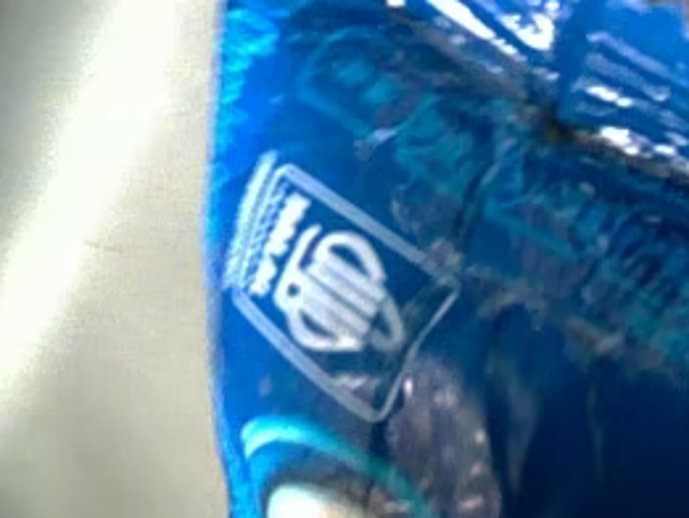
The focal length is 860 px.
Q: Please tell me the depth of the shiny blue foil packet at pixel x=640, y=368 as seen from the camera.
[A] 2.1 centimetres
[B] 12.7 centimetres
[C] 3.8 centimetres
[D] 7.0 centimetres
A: [D] 7.0 centimetres
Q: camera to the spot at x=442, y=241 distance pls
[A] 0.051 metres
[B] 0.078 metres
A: [B] 0.078 metres
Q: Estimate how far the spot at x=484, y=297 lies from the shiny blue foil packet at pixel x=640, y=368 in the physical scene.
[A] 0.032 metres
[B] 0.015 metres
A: [B] 0.015 metres
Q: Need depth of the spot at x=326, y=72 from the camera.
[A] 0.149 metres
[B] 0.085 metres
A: [B] 0.085 metres
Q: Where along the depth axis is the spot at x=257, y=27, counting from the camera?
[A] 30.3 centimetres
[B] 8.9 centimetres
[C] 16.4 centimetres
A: [B] 8.9 centimetres
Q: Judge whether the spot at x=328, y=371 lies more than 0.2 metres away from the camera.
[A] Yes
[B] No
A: [B] No
